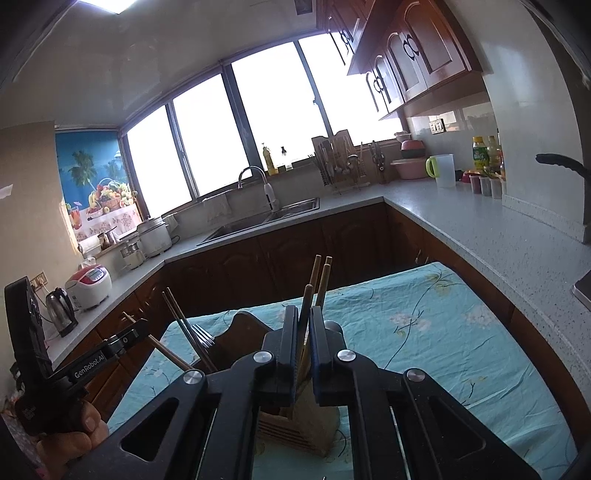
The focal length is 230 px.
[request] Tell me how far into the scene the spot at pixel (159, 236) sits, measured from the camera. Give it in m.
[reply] 1.60 m
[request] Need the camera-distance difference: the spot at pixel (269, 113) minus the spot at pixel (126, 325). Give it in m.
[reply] 0.70 m
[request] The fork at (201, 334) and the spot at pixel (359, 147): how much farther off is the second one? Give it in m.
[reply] 1.12 m
